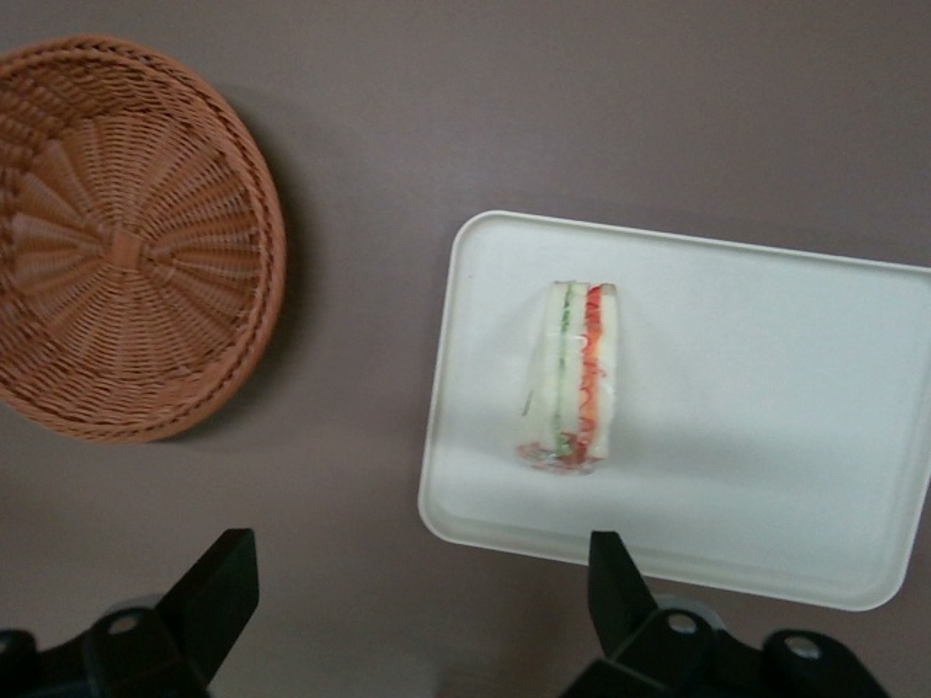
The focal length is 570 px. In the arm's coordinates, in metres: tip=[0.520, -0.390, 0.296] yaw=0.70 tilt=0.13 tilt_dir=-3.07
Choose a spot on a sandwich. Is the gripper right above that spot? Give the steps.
Sandwich: at (575, 375)
Where the gripper would land: (489, 389)
Error right in the picture: about 0.061 m
Error up in the picture: about 0.019 m
Picture right, in the arm's axes = (cos(yaw), sin(yaw)) = (cos(0.70), sin(0.70)) = (0.765, 0.644)
Picture up, in the arm's axes = (-sin(yaw), cos(yaw)) = (-0.644, 0.765)
Move = error right * picture right + error up * picture up = 0.061 * (0.765, 0.644) + 0.019 * (-0.644, 0.765) = (0.034, 0.054) m
Target = tip + move = (0.520, -0.390) + (0.034, 0.054) = (0.554, -0.336) m
Length of the move = sqrt(0.034^2 + 0.054^2) = 0.064 m
Lined up (within 0.02 m)? 0.064 >= 0.02, so no
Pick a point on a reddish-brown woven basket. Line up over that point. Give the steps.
Reddish-brown woven basket: at (125, 242)
Where the gripper would land: (489, 389)
Error right in the picture: about -0.288 m
Error up in the picture: about 0.119 m
Picture right, in the arm's axes = (cos(yaw), sin(yaw)) = (cos(0.70), sin(0.70)) = (0.765, 0.644)
Picture up, in the arm's axes = (-sin(yaw), cos(yaw)) = (-0.644, 0.765)
Move = error right * picture right + error up * picture up = -0.288 * (0.765, 0.644) + 0.119 * (-0.644, 0.765) = (-0.297, -0.094) m
Target = tip + move = (0.520, -0.390) + (-0.297, -0.094) = (0.223, -0.484) m
Length of the move = sqrt((-0.297)^2 + (-0.094)^2) = 0.312 m
Lined up already (within 0.02 m)? 0.312 >= 0.02, so no
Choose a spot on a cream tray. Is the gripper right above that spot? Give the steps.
Cream tray: at (755, 438)
Where the gripper would land: (489, 389)
Error right in the picture: about 0.206 m
Error up in the picture: about -0.038 m
Picture right, in the arm's axes = (cos(yaw), sin(yaw)) = (cos(0.70), sin(0.70)) = (0.765, 0.644)
Picture up, in the arm's axes = (-sin(yaw), cos(yaw)) = (-0.644, 0.765)
Move = error right * picture right + error up * picture up = 0.206 * (0.765, 0.644) + (-0.038) * (-0.644, 0.765) = (0.182, 0.104) m
Target = tip + move = (0.520, -0.390) + (0.182, 0.104) = (0.702, -0.286) m
Length of the move = sqrt(0.182^2 + 0.104^2) = 0.210 m
Lined up (within 0.02 m)? 0.210 >= 0.02, so no
